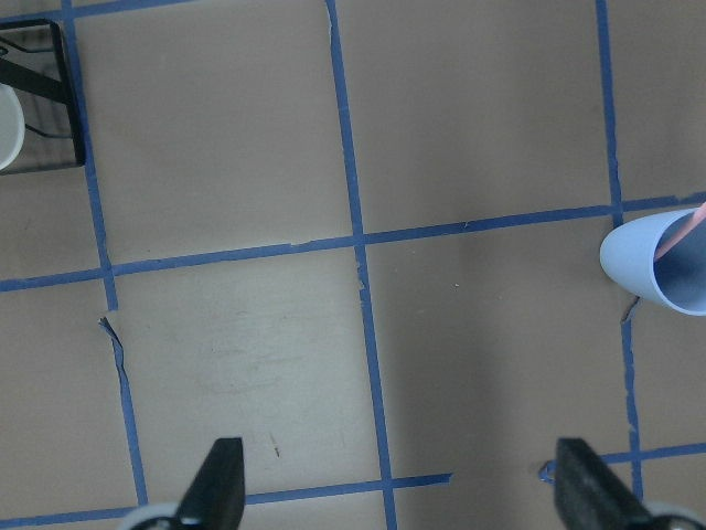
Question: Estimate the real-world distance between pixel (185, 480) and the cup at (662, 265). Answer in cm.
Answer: Close to 49.8 cm.

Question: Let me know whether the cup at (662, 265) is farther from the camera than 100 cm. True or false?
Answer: false

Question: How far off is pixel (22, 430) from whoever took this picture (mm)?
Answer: It's about 500 mm away.

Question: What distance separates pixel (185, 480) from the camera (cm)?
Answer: Depth: 50.2 cm.

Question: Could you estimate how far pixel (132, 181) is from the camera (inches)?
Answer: The depth is 18.9 in.

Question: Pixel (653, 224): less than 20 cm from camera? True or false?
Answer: false

